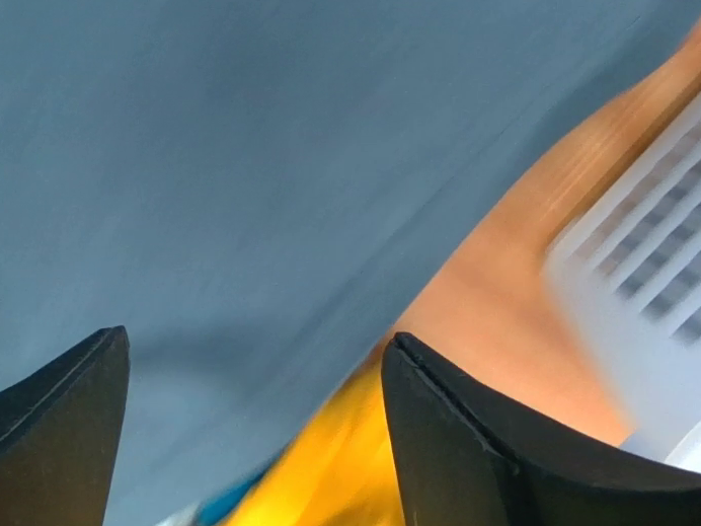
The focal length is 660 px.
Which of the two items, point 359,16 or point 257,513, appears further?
point 257,513

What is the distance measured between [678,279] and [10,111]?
19.8cm

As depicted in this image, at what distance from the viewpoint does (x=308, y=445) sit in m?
0.222

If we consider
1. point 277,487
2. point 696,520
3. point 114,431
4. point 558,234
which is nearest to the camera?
point 696,520

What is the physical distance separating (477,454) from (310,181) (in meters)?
0.137

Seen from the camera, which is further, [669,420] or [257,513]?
[257,513]

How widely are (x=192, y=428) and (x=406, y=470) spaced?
134 millimetres

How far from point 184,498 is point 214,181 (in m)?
0.123

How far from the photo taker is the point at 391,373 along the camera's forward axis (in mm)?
141

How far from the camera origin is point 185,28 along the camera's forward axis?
170mm

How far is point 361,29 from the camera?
0.192m

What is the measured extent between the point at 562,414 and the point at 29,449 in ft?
0.986

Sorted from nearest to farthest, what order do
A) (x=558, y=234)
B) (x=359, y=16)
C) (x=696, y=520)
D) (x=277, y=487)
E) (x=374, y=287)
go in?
(x=696, y=520) < (x=359, y=16) < (x=277, y=487) < (x=374, y=287) < (x=558, y=234)

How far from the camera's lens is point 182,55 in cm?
17.4

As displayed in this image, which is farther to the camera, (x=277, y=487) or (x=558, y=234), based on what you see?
(x=558, y=234)

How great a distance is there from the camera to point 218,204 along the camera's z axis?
0.201 metres

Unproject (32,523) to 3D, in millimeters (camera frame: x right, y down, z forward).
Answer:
(-43, 36, 83)

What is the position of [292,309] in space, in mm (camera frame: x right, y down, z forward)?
(-22, 17, 235)

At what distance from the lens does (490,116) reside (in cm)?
22.8

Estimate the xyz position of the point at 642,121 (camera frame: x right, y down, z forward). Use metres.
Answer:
(0.106, -0.052, 0.258)

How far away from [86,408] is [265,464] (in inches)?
5.06

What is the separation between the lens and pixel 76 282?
0.637ft

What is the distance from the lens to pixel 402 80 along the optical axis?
0.206 meters
